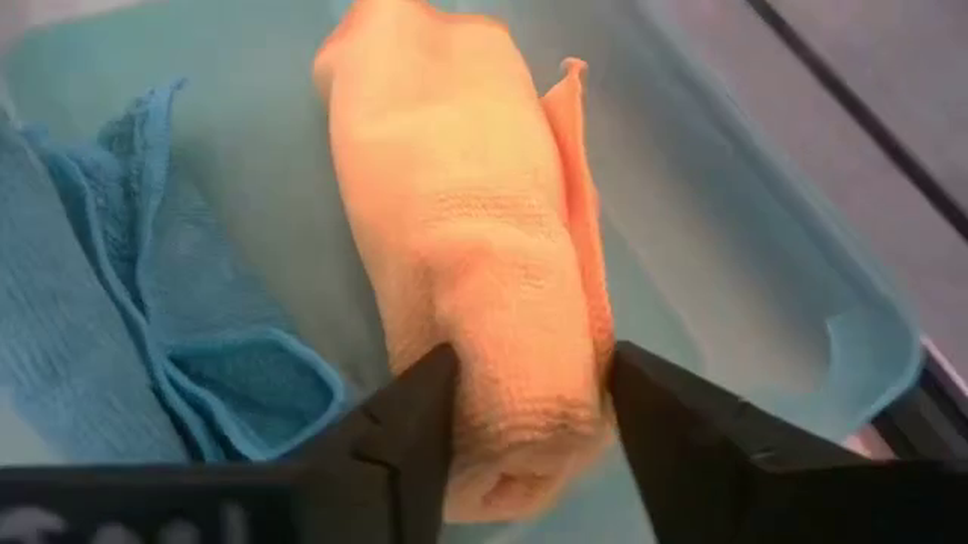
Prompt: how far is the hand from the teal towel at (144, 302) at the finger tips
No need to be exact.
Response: 0.10 metres

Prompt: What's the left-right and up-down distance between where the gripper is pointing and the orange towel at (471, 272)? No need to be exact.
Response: Left: 0.01 metres, up: 0.02 metres

